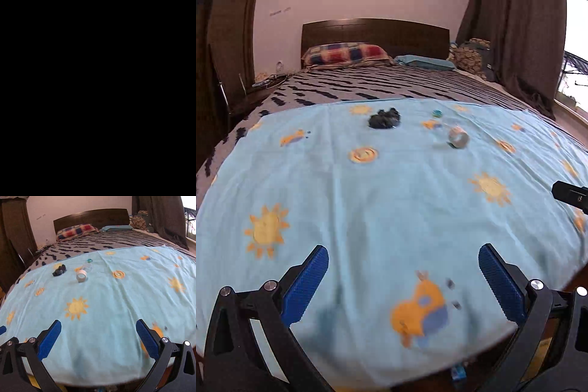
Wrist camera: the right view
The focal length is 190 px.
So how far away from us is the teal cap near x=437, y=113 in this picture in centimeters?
The depth is 42.1 centimetres.
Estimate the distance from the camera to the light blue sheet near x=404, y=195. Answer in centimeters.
Around 21.5 centimetres.
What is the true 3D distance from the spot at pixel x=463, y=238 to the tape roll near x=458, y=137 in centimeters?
Looks like 19.4 centimetres.
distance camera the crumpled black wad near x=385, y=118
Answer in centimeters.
It's about 34.7 centimetres away.
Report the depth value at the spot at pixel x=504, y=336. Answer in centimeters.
Roughly 10.8 centimetres from the viewpoint.
